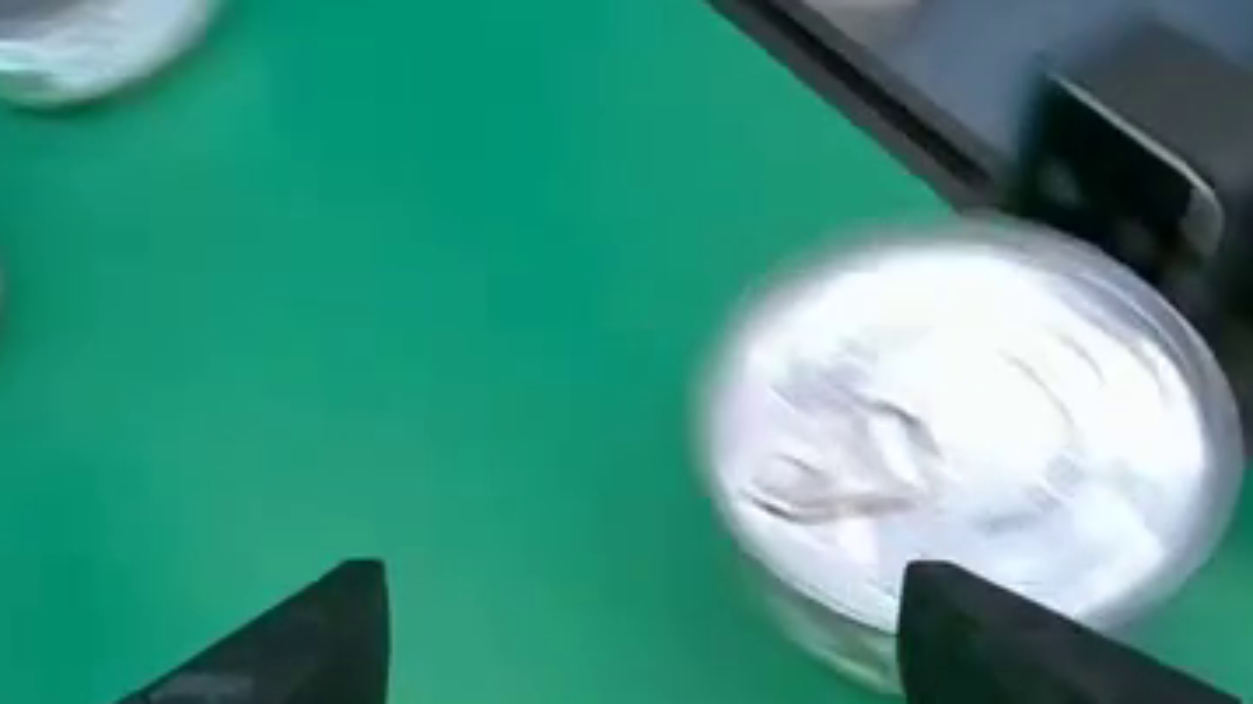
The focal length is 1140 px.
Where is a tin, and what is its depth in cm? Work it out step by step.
Location: (967, 404)
Edge pixels: (717, 507), (1218, 374)
Apparent size = sqrt((1218 - 717)^2 + (507 - 374)^2) = 518 px
Real size ≈ 8.6 cm
Depth = focal length * real size / apparent size = 1140 * 8.6 / 518 = 18.9 cm
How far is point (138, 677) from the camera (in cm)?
23.5
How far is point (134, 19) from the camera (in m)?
0.336
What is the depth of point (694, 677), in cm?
21.0
